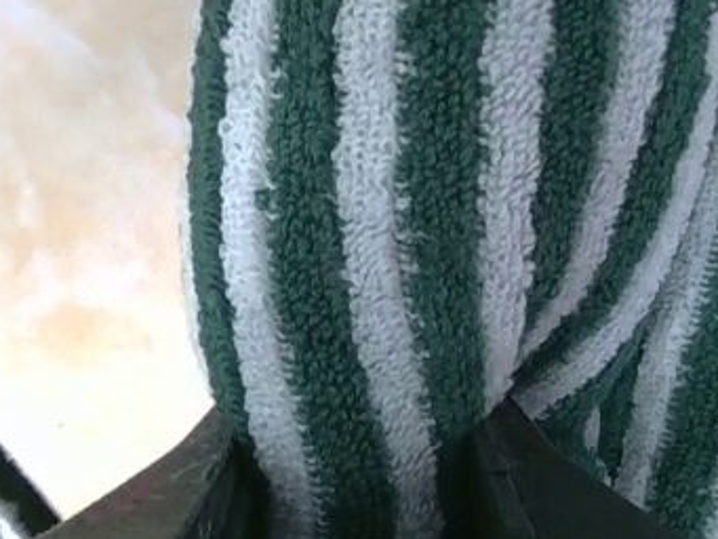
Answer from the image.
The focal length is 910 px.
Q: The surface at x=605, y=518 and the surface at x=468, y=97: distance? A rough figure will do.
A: 5 cm
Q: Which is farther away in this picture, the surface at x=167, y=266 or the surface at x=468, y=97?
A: the surface at x=167, y=266
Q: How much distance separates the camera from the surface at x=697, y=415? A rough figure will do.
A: 14 cm
